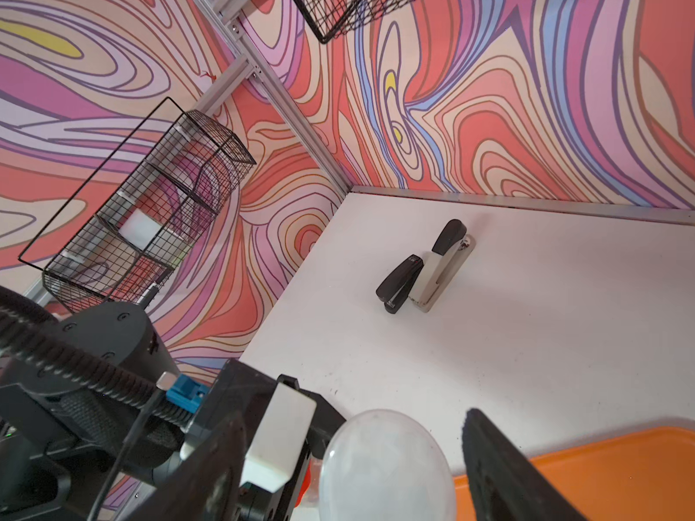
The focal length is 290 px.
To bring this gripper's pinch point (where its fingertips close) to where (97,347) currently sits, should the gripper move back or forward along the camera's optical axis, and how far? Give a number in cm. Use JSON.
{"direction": "forward", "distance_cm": 7.3}

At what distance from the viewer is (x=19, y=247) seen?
1.639ft

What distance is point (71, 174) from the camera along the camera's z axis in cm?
52.0

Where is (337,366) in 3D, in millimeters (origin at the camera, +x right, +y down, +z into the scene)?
(-17, 183, 540)

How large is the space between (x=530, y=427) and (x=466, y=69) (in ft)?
1.481

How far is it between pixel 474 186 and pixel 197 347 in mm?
718

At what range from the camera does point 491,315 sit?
0.430 meters

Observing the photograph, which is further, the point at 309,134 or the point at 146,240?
the point at 309,134

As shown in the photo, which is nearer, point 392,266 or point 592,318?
point 592,318

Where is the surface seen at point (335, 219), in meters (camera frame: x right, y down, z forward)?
(-0.033, -0.105, 0.806)

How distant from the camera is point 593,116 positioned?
0.365 metres

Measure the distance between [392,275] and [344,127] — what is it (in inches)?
14.63

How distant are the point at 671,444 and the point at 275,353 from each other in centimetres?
61.2

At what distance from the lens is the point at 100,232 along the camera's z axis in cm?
53.7

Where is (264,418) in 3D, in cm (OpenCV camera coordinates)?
(-3.5, 6.3, 12.5)

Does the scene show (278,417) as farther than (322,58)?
No

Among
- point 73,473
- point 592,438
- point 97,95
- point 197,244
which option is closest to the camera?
point 73,473

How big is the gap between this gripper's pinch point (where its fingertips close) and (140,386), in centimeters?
9.8

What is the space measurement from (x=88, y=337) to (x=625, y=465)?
458mm

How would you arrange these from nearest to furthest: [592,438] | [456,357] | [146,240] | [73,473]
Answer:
1. [73,473]
2. [592,438]
3. [456,357]
4. [146,240]

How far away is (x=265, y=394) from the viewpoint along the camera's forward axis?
0.131 m

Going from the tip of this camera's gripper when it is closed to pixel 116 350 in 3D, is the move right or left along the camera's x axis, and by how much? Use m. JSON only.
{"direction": "left", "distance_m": 0.132}

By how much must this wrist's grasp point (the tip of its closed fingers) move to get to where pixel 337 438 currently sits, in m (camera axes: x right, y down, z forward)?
(-0.008, 0.019, 0.028)

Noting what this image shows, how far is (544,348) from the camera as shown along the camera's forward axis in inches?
14.54

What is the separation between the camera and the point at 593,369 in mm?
331

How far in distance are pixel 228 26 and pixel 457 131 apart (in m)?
0.502

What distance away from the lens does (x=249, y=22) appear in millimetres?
600
